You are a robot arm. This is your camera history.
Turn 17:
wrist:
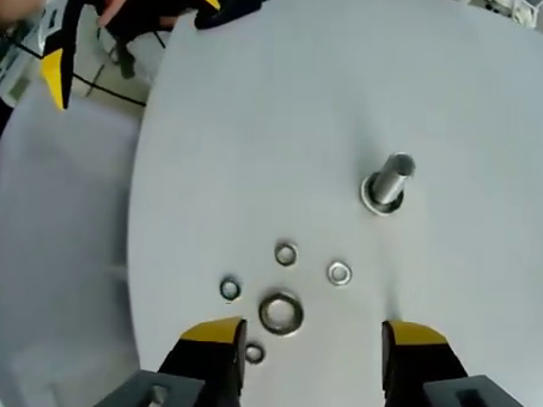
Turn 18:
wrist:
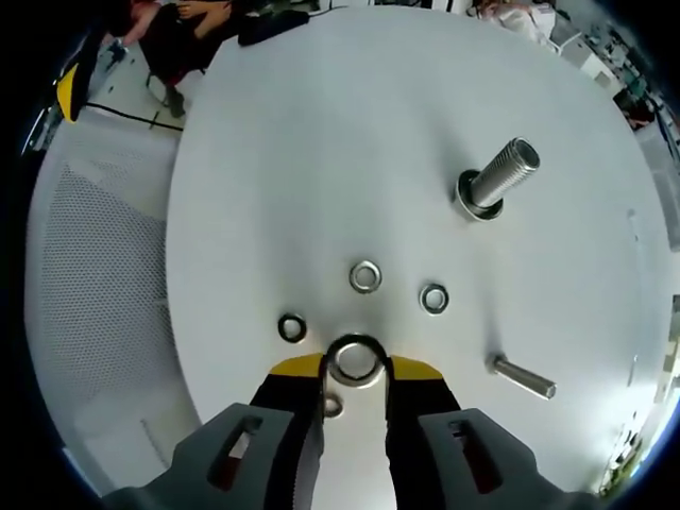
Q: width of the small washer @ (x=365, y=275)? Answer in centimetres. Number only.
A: 1.9
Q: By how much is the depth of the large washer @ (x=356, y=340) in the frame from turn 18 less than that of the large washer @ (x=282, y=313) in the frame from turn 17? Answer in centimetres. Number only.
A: 6.2
